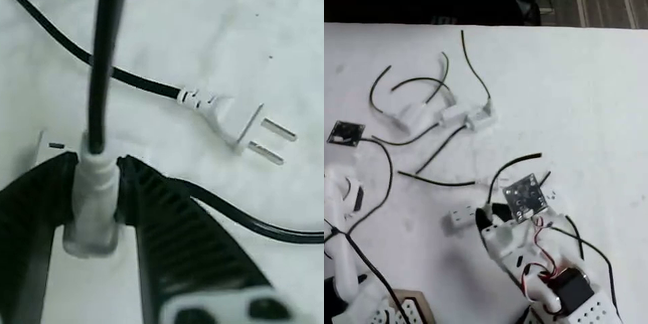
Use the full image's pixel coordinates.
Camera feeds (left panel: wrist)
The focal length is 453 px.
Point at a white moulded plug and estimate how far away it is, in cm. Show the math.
Position in the image: (91, 216)
Edge pixels: (72, 193), (117, 201)
Apparent size = √((117 - 72)² + (201 - 193)²) = 46 px
Physical size ≈ 1.3 cm
Depth = focal length × physical size / apparent size = 453 × 1.3 / 46 = 12.8 cm
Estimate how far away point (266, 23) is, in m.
0.23
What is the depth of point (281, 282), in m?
0.17
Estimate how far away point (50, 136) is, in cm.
21.2
